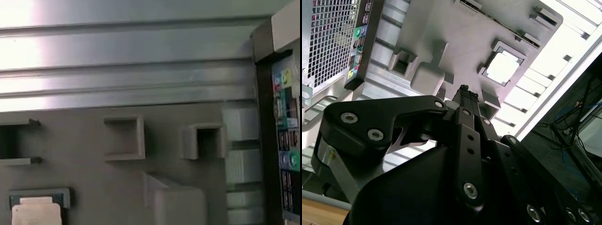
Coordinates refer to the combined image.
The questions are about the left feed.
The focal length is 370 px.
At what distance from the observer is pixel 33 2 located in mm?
346

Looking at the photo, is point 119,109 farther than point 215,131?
Yes

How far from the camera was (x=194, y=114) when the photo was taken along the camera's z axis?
13.81 inches

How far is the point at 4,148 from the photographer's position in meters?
0.309

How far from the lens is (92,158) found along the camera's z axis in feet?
1.095

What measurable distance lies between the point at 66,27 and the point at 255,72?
18.1 centimetres

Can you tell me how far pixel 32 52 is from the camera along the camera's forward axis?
0.342 meters

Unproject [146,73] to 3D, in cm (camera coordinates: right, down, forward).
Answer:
(-0.4, -3.7, 35.4)

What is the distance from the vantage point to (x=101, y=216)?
330 mm

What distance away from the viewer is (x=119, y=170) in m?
0.336

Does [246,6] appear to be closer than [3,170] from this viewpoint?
No

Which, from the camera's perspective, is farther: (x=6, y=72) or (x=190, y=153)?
(x=6, y=72)

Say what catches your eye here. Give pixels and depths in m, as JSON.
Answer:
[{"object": "counter", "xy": [87, 44], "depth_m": 0.349}, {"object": "tray", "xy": [96, 180], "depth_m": 0.333}]

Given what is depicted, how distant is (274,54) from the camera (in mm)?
316

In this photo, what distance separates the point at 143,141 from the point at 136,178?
0.052m

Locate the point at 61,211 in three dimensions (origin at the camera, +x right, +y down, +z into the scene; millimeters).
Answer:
(-78, 87, 315)

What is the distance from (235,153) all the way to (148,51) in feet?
0.420

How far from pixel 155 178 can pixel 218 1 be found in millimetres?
188
